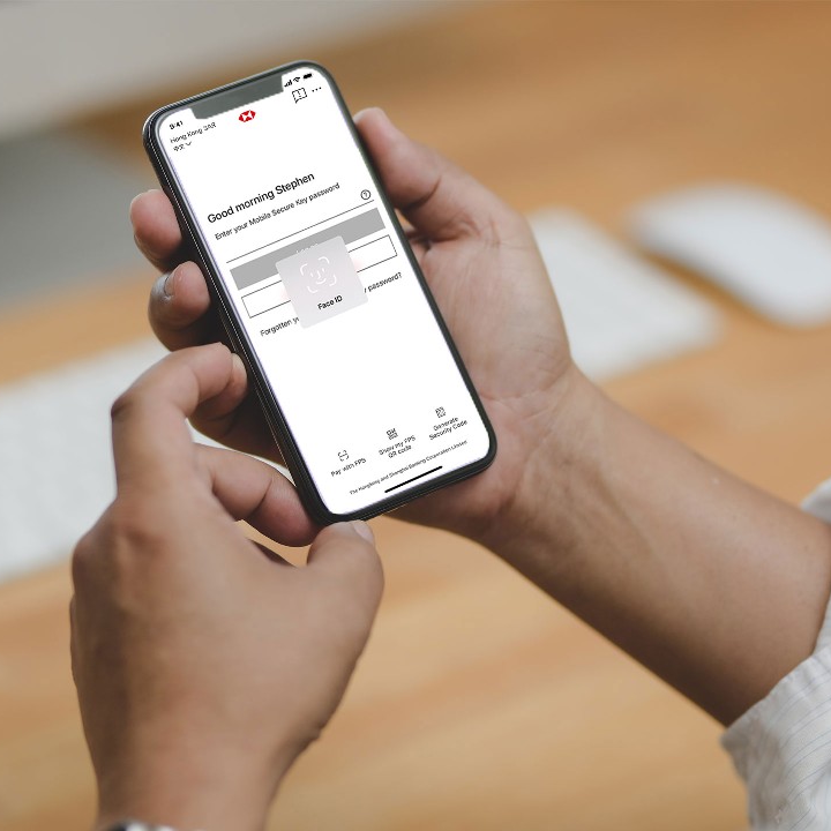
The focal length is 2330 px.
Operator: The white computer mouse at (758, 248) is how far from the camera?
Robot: From the viewpoint of this photo, the white computer mouse at (758, 248) is 1.050m away.
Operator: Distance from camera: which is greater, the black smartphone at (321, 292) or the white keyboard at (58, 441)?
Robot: Out of the black smartphone at (321, 292) and the white keyboard at (58, 441), the one further from the camera is the white keyboard.
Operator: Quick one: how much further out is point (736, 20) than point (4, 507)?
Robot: The difference in camera distance, point (736, 20) minus point (4, 507), is 0.417m.
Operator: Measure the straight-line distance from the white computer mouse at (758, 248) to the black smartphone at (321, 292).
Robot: The real-world distance between the white computer mouse at (758, 248) and the black smartphone at (321, 292) is approximately 0.348m.
